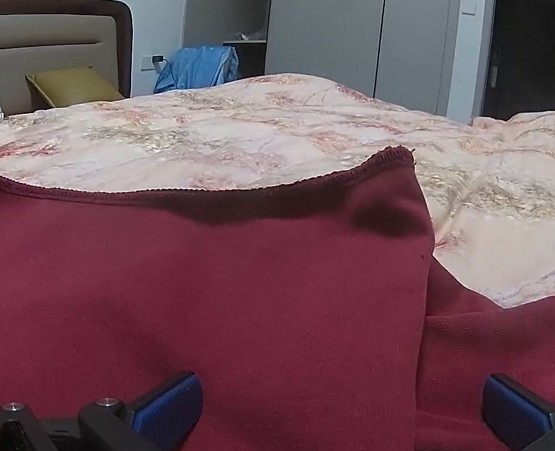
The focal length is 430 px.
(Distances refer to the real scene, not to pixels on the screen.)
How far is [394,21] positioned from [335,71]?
1.779 feet

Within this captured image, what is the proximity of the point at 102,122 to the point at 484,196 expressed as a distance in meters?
0.790

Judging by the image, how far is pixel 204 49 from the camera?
2.808 meters

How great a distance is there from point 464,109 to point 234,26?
198.5cm

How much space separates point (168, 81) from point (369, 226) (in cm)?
288.6

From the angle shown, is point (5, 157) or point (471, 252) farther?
point (5, 157)

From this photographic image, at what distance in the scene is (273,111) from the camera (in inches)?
46.67

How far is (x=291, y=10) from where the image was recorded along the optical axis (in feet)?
9.555

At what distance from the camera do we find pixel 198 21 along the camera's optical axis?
9.911 ft

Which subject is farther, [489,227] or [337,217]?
[489,227]

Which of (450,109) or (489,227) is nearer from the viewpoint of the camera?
(489,227)

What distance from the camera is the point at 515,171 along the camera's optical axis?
51.3cm

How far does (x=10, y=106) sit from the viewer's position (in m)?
1.619

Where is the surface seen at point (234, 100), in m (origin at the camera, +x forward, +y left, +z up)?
(1.505, 0.159, 0.447)

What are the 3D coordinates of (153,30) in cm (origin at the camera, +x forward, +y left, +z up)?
(268.4, 87.8, 133.7)

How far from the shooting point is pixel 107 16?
80.64 inches

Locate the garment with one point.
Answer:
(192, 293)

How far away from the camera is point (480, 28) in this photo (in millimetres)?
2408
